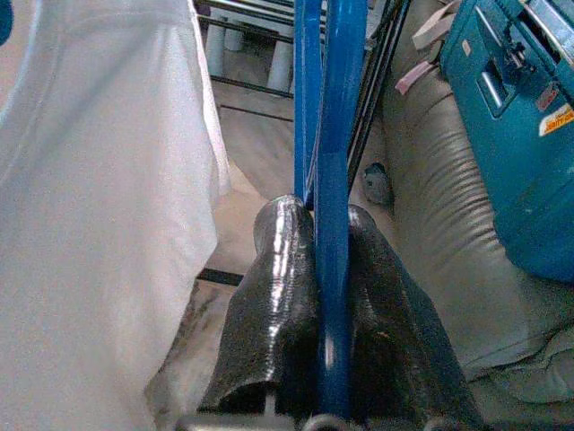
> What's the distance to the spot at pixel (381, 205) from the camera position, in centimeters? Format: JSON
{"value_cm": 106.5}
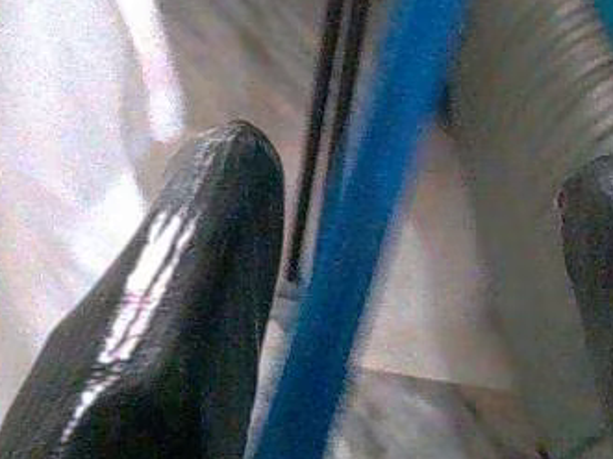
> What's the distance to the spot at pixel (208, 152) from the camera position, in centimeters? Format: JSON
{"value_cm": 8.9}
